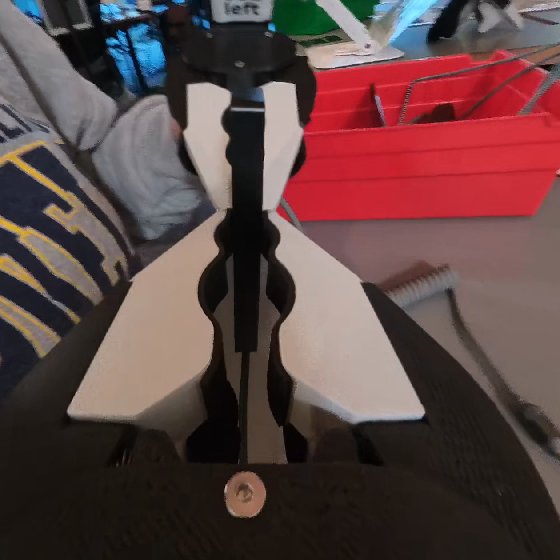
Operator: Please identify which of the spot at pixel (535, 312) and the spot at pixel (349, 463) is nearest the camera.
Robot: spot at pixel (349, 463)
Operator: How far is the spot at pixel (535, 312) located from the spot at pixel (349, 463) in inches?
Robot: 10.8
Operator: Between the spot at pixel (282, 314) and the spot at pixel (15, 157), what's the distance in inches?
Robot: 8.2
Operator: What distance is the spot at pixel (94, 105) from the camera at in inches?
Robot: 12.2
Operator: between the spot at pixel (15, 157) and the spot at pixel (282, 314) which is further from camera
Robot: spot at pixel (15, 157)
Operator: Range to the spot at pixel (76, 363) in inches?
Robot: 2.9
